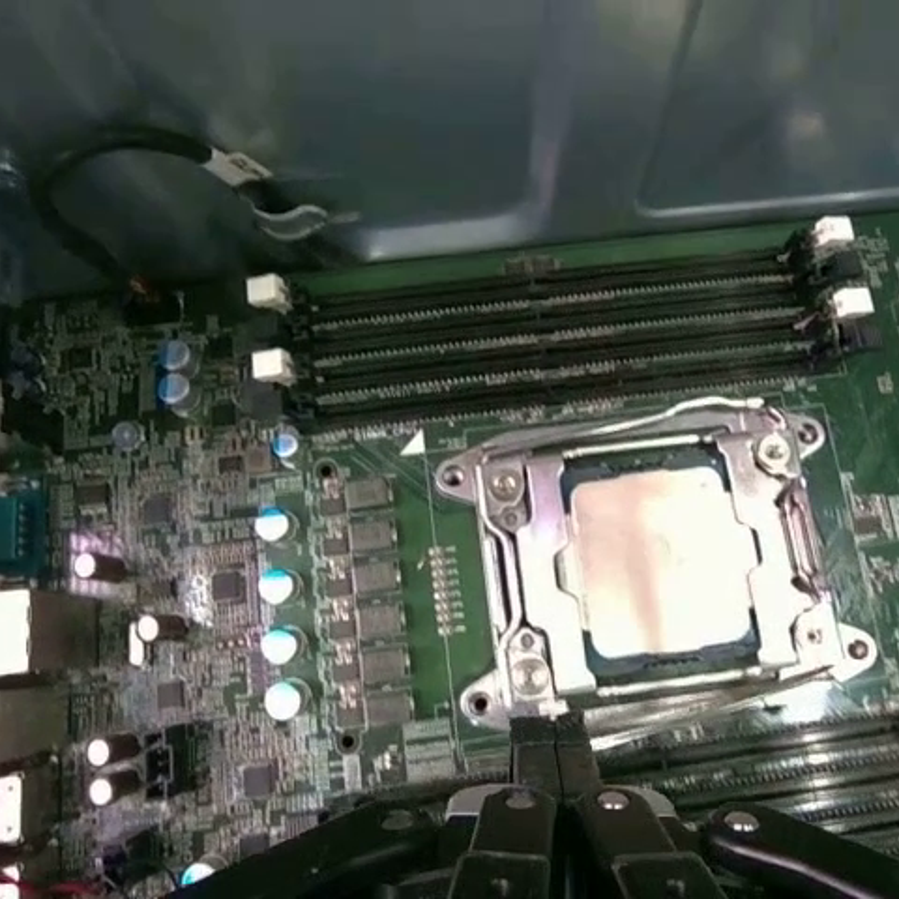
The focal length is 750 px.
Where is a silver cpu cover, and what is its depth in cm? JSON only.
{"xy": [632, 562], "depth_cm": 17.9}
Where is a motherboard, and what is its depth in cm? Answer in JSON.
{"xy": [748, 495], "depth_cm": 18.5}
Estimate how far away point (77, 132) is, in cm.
14.4
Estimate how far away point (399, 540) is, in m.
0.19
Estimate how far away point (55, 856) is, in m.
0.16
